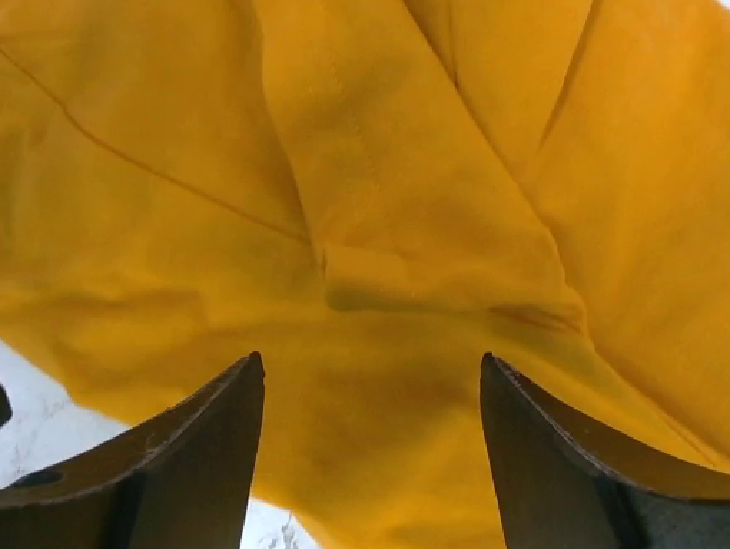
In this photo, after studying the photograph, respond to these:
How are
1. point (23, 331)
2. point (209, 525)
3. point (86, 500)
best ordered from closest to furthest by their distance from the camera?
point (86, 500) → point (209, 525) → point (23, 331)

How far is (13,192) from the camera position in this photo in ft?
0.594

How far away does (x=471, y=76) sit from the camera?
0.144m

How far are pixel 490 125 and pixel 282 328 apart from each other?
8.5 cm

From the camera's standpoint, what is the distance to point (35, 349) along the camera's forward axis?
0.182 m

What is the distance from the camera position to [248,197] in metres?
0.164

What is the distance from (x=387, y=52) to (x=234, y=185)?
0.190ft

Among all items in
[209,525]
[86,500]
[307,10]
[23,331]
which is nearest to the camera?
[86,500]

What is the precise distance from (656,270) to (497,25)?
8.2 cm

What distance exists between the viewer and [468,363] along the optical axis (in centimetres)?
16.4

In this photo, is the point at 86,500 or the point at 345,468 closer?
the point at 86,500

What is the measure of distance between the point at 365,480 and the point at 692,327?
106 mm

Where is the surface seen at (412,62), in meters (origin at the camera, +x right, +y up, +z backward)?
(0.012, 0.053, -0.140)

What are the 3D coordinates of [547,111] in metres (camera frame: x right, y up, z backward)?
(0.048, 0.043, -0.146)

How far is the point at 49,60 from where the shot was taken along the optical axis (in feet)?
0.577

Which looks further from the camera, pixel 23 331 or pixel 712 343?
pixel 23 331

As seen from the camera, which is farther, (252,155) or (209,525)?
(252,155)

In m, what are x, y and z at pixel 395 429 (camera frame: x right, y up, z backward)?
(0.009, -0.046, -0.164)

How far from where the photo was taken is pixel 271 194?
0.163 metres

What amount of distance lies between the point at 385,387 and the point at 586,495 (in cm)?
9.6

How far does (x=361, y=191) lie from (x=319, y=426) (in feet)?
0.235

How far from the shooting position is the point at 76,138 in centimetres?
17.4

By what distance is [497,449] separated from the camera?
0.422 feet
